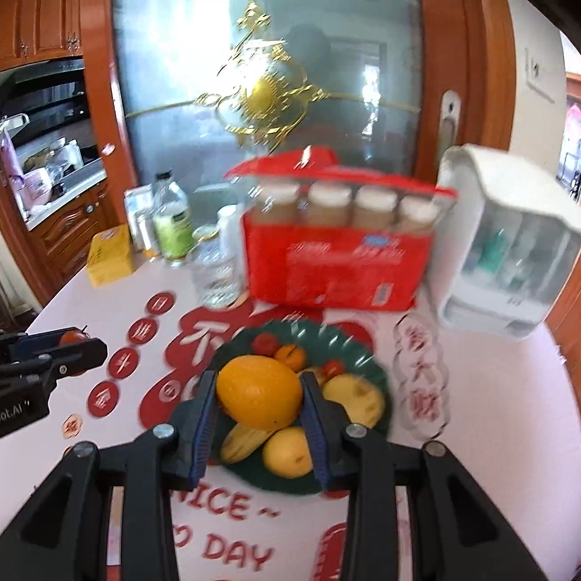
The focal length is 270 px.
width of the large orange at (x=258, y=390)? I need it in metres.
Around 0.036 m across.
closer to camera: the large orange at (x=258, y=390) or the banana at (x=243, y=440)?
The large orange is closest.
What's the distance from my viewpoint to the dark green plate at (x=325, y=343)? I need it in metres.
About 0.366 m.
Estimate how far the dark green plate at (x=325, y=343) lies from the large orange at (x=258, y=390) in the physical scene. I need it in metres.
roughly 0.279 m
